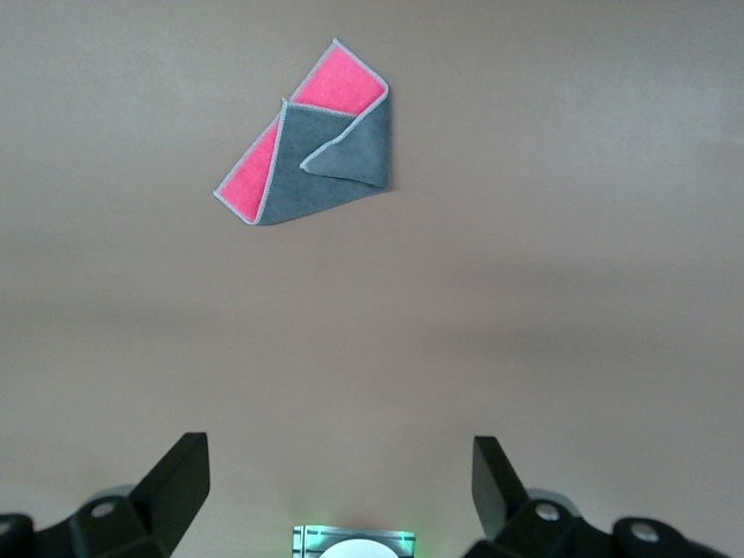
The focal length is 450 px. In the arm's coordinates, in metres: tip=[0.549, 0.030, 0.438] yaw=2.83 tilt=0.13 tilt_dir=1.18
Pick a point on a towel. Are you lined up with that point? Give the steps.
Towel: pixel (319, 159)
Spot straight below the gripper: (366, 245)
Offset right in the picture ≈ -0.056 m
Offset up in the picture ≈ 0.109 m
Picture right, in the arm's axes = (cos(yaw), sin(yaw)) = (cos(2.83), sin(2.83)) = (-0.952, 0.307)
Picture up, in the arm's axes = (-sin(yaw), cos(yaw)) = (-0.307, -0.952)
Move = offset right × picture right + offset up × picture up = -0.056 × (-0.952, 0.307) + 0.109 × (-0.307, -0.952) = (0.020, -0.121) m
Goal = tip + move = (0.549, 0.030) + (0.020, -0.121) = (0.569, -0.091) m
Length of the move = √(0.020² + (-0.121)²) = 0.123 m
Lined up (within 0.02 m)? 0.123 ≥ 0.02, so no
